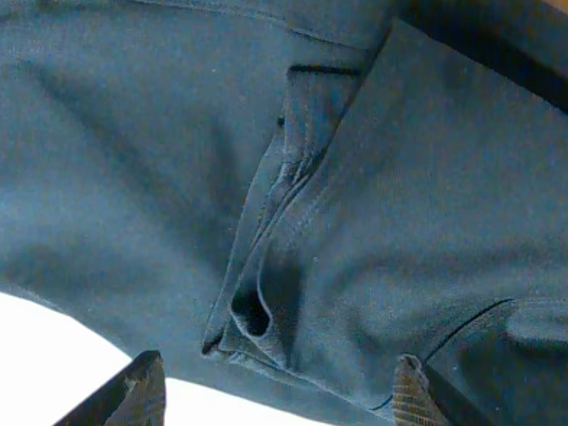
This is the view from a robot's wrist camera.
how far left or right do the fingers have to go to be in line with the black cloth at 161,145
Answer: left 47 millimetres
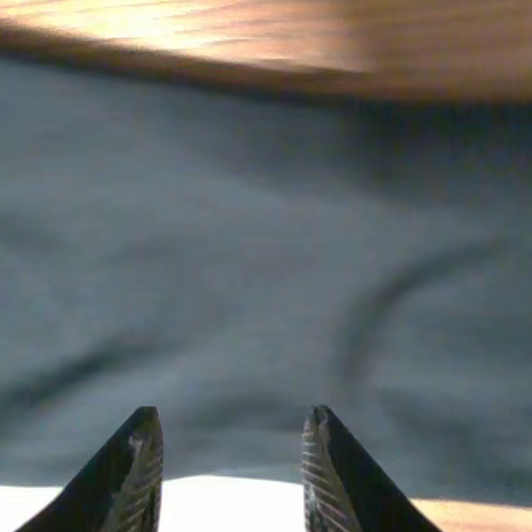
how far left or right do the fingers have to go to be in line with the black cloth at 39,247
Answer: left 61 millimetres
